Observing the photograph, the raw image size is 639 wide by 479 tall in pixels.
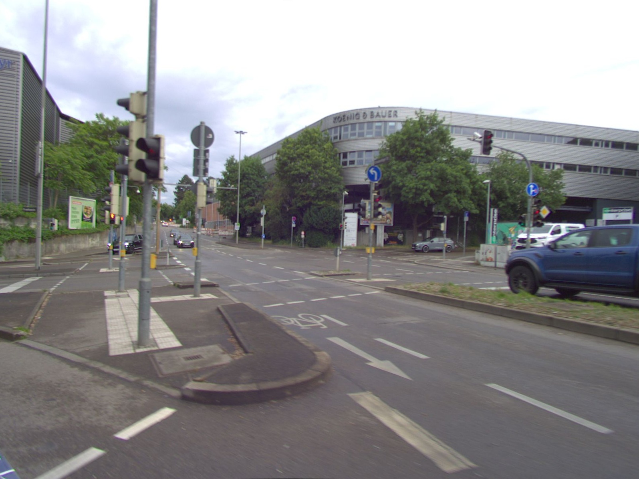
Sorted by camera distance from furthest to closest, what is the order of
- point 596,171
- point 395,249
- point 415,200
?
point 596,171
point 395,249
point 415,200

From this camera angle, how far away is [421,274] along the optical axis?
18245 millimetres

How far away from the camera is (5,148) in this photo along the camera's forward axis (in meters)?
32.5

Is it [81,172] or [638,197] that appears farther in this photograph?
[638,197]

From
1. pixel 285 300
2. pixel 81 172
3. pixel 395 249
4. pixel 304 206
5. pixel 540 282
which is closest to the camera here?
pixel 285 300

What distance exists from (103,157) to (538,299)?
150 ft

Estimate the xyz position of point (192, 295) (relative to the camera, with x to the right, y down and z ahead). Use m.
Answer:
(-3.47, 1.47, 10.64)

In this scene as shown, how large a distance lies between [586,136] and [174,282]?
61245 mm

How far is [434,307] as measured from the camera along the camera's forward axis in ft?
29.5

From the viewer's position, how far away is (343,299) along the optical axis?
9.90 meters

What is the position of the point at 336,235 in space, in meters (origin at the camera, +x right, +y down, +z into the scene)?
(2.06, -0.55, 51.25)

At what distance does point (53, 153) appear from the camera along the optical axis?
1324 inches

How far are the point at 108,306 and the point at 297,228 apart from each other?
45618 mm

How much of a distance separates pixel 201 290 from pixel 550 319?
7508 mm

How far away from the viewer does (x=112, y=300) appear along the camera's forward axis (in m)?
9.94

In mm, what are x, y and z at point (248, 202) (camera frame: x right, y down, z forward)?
(-12242, -6113, 67563)

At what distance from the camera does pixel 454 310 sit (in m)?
8.52

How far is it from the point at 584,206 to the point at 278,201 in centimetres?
4239

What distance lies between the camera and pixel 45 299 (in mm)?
9994

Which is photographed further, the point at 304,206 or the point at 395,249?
the point at 304,206

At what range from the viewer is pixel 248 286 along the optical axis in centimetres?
1304

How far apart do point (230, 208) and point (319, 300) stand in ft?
201

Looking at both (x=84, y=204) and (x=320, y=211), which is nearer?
(x=84, y=204)
